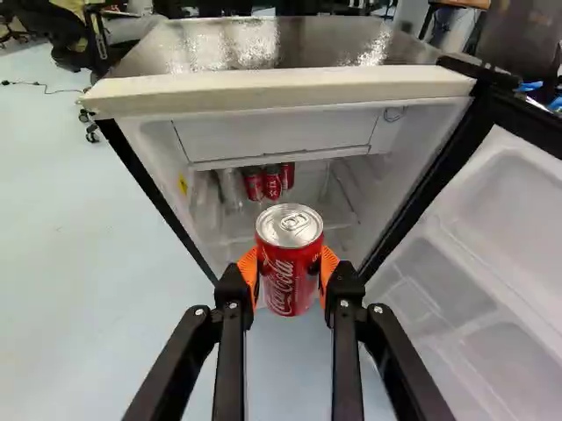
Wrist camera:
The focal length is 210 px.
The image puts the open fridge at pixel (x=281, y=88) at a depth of 216 mm.
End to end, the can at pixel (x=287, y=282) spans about 85 mm.
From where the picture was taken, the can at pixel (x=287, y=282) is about 143 mm away.
